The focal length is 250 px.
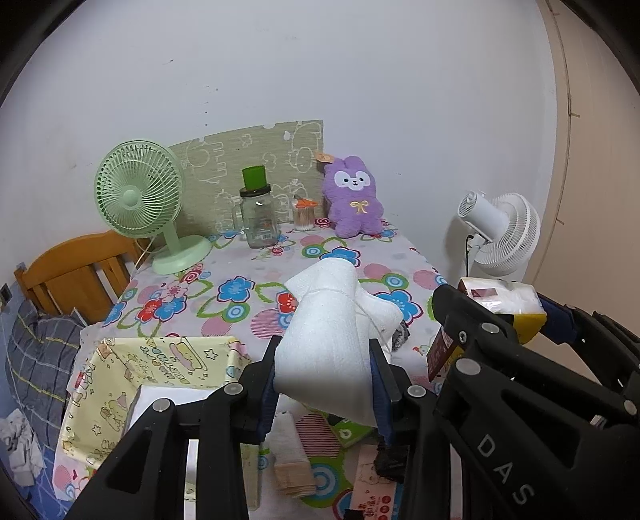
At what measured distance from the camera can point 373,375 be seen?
0.319 feet

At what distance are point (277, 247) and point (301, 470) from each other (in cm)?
47.2

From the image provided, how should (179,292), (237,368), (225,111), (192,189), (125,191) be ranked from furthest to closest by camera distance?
1. (192,189)
2. (225,111)
3. (179,292)
4. (125,191)
5. (237,368)

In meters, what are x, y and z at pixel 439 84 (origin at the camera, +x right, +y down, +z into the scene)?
(0.353, -0.594, 0.506)

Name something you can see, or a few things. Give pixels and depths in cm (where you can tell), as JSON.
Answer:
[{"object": "yellow patterned fabric box", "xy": [119, 384]}, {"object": "white fan", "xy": [499, 236], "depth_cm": 60.9}, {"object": "floral table", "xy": [248, 288], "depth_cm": 44.5}, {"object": "glass jar", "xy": [258, 216]}, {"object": "wooden chair", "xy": [76, 272]}, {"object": "small toothpick jar", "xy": [303, 213], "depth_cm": 60.4}]

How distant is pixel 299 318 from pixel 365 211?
0.498 m

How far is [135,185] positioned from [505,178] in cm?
117.1

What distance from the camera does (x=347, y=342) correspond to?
102mm

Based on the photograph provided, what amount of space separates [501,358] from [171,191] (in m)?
0.523

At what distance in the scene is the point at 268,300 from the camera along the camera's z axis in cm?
41.4

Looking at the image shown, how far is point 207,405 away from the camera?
6.5 centimetres

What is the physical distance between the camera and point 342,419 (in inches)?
8.53

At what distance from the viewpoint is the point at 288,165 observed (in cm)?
60.7

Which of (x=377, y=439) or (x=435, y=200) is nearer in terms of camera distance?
(x=377, y=439)

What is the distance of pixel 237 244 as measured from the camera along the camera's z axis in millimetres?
600

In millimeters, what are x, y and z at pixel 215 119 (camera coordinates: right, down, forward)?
(-277, -413, 490)

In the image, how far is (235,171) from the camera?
1.922 feet
